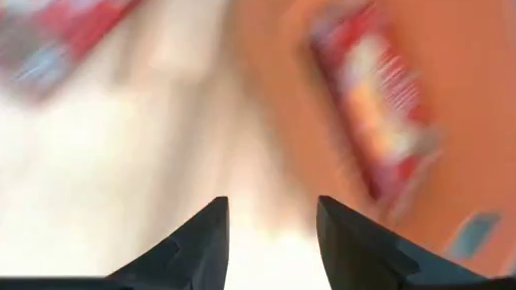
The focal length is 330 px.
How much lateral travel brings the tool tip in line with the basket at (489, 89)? 199 mm right
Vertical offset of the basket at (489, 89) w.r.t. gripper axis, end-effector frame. 8 mm up
